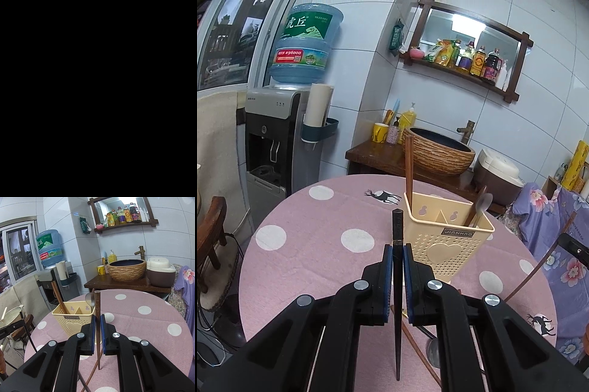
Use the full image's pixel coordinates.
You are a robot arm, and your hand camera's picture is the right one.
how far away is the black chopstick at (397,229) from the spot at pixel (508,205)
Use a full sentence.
The distance separating the spot at pixel (508,205) and the black chopstick at (397,229) is roughly 831 mm.
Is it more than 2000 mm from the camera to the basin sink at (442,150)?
no
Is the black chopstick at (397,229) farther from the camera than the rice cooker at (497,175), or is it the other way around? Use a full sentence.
Of the black chopstick at (397,229) and the rice cooker at (497,175), the more distant from the viewpoint is the rice cooker.
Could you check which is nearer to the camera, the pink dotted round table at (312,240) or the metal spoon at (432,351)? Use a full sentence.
Comparing the pink dotted round table at (312,240) and the metal spoon at (432,351), the smaller distance from the camera belongs to the metal spoon.
